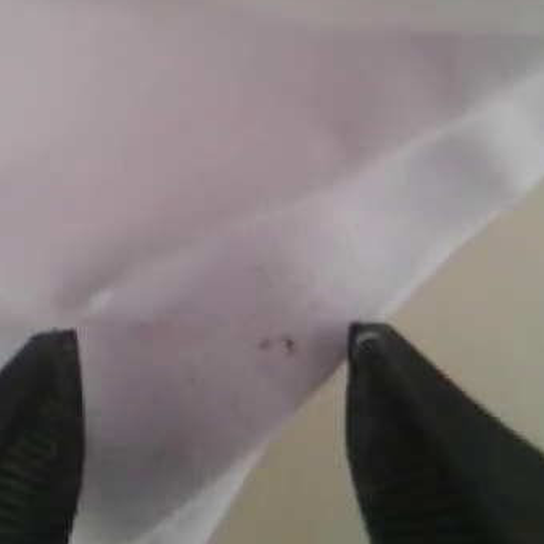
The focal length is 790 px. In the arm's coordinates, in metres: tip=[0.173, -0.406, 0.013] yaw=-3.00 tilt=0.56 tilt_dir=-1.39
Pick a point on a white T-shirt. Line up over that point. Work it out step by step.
White T-shirt: at (174, 147)
Going straight down, the gripper lands at: (213, 379)
Offset right in the image ≈ -0.007 m
Offset up in the image ≈ 0.043 m
Image right, in the arm's axes = (cos(yaw), sin(yaw)) = (cos(-3.00), sin(-3.00)) = (-0.990, -0.141)
Image up, in the arm's axes = (-sin(yaw), cos(yaw)) = (0.141, -0.990)
Move = offset right × image right + offset up × image up = -0.007 × (-0.990, -0.141) + 0.043 × (0.141, -0.990) = (0.013, -0.042) m
New position = tip + move = (0.173, -0.406) + (0.013, -0.042) = (0.186, -0.448) m
Length of the move = √(0.013² + (-0.042)²) = 0.044 m
Lined up already (within 0.02 m)? 0.044 ≥ 0.02, so no
